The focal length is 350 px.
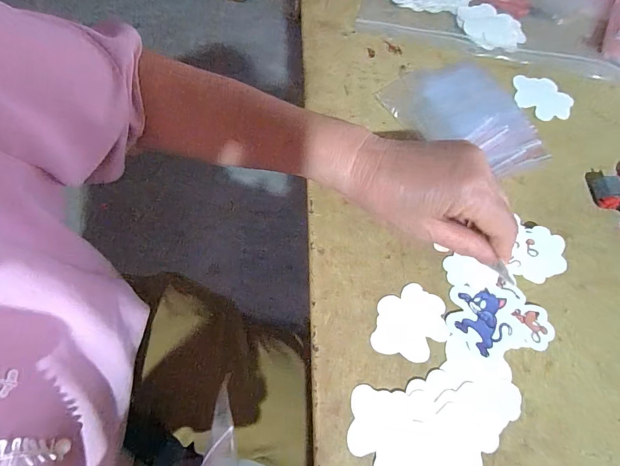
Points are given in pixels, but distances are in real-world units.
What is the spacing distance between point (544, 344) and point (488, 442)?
0.273 feet

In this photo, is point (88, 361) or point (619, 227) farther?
point (619, 227)

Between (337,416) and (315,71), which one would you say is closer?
(337,416)

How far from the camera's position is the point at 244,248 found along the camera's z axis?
0.477 m

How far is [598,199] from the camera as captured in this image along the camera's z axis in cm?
31.7

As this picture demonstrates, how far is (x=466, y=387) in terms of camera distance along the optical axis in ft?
0.847

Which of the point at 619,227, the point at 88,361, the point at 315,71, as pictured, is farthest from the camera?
the point at 315,71

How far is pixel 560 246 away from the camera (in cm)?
29.1

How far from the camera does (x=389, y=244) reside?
11.96 inches

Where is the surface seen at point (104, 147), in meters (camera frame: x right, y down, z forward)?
(-0.164, -0.068, 0.283)

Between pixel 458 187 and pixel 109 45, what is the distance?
0.918ft

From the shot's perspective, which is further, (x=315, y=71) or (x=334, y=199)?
(x=315, y=71)

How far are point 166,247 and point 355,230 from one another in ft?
0.890

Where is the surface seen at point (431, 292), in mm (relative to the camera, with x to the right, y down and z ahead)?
(99, 49, 288)

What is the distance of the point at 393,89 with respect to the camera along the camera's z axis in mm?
369

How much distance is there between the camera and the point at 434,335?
0.273 metres

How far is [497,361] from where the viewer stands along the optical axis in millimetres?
264

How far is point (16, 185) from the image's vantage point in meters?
0.234

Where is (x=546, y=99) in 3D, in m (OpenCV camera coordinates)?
(0.245, -0.138, 0.367)

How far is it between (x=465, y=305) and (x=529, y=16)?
0.365 metres

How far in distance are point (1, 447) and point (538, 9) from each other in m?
0.621

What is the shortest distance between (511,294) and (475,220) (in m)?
0.091

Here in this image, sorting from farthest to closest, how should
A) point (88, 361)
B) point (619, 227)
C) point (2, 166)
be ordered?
point (619, 227), point (88, 361), point (2, 166)
